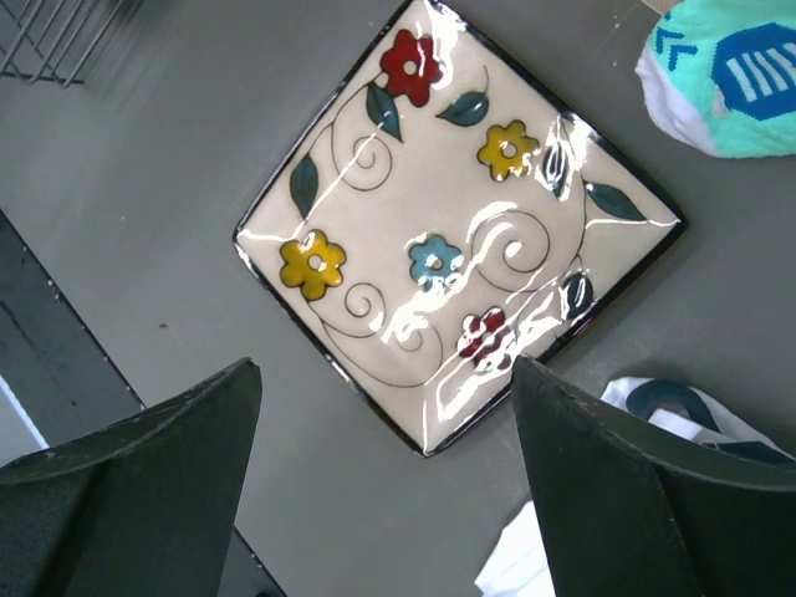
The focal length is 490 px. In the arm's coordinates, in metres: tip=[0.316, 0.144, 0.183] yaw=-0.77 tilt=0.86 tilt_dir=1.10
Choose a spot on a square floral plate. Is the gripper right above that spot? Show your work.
Square floral plate: pixel (445, 224)
Going straight down, the gripper lands at: (474, 320)
Gap right in the image ≈ -0.020 m
Gap up in the image ≈ 0.059 m
Image right, in the arm's axes = (cos(yaw), sin(yaw)) = (cos(-0.77), sin(-0.77)) = (0.718, -0.696)
Image up, in the arm's axes = (-sin(yaw), cos(yaw)) = (0.696, 0.718)
Move = gap right × image right + gap up × image up = -0.020 × (0.718, -0.696) + 0.059 × (0.696, 0.718) = (0.027, 0.056) m
New position = tip + move = (0.316, 0.144) + (0.027, 0.056) = (0.343, 0.200) m
Length of the move = √(0.027² + 0.056²) = 0.062 m
Lined up (within 0.02 m)? 0.062 ≥ 0.02, so no
